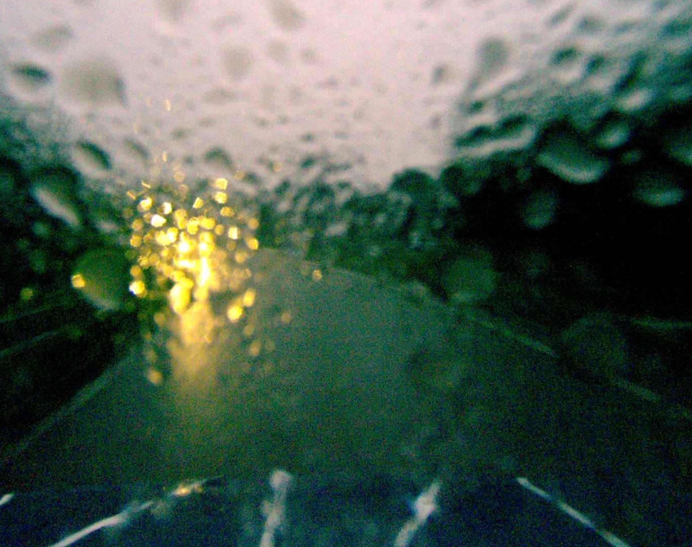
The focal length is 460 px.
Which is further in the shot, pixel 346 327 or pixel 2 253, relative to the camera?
pixel 2 253

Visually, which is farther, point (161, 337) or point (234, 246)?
point (234, 246)

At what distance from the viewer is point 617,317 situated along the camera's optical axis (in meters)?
11.7

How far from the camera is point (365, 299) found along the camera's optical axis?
42.4 ft

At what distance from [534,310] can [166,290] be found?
9971 mm

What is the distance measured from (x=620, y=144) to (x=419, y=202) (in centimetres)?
4324

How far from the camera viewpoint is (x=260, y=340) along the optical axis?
7310 millimetres

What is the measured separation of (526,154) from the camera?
22.4 m

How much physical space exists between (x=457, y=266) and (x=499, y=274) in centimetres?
374

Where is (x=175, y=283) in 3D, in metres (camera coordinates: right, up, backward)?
(-5.89, -0.34, -15.33)

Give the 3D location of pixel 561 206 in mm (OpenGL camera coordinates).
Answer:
(7119, 2281, -16550)

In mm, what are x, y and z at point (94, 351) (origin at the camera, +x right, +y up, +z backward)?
(-3749, -1163, -6564)

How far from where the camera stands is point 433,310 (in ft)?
35.7

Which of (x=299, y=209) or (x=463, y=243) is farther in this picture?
(x=299, y=209)

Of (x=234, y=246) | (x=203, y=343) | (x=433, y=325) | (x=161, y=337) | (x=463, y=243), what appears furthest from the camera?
(x=234, y=246)

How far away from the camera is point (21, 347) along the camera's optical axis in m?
5.00

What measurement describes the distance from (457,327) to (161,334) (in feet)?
17.9

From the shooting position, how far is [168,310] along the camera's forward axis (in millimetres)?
10602

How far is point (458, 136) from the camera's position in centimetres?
2573

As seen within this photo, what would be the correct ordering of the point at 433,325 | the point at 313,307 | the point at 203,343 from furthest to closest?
the point at 313,307
the point at 433,325
the point at 203,343

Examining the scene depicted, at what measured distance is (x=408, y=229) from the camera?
74.5 meters

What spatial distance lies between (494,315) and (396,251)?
1302 inches

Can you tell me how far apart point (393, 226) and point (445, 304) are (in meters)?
64.6
